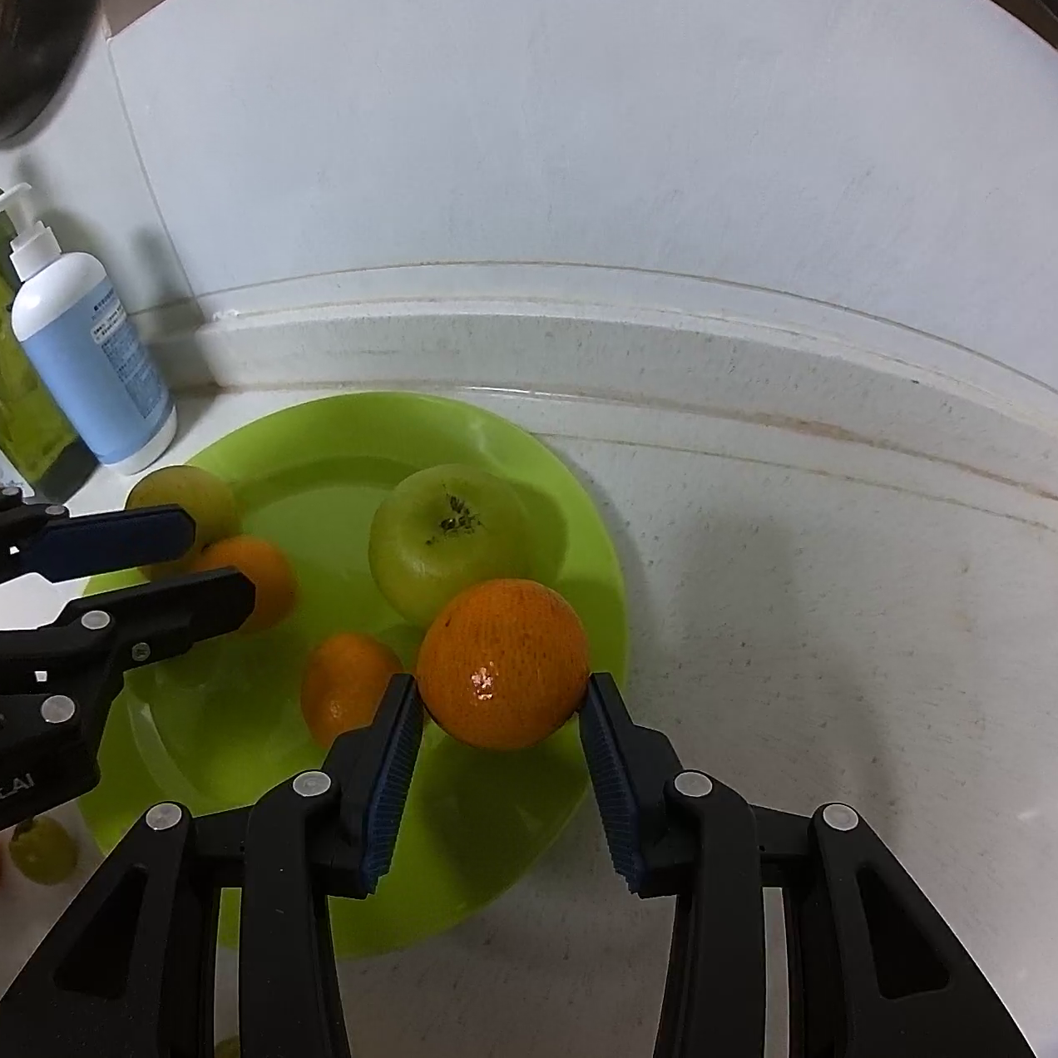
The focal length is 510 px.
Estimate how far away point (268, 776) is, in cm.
14.0
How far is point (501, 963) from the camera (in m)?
0.108
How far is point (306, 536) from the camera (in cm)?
19.5
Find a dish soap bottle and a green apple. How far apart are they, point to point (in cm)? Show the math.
Dish soap bottle: pixel (111, 365), depth ~ 19.5 cm
Green apple: pixel (449, 530), depth ~ 13.6 cm
Difference across the image ~ 20.6 cm
Depth difference = 19.5 - 13.6 = 5.9 cm
Distance = sqrt(difference across the image**2 + depth difference**2) = sqrt(20.6**2 + 5.9**2) = 21.4 cm
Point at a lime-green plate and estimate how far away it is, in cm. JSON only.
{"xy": [204, 729], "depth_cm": 15.0}
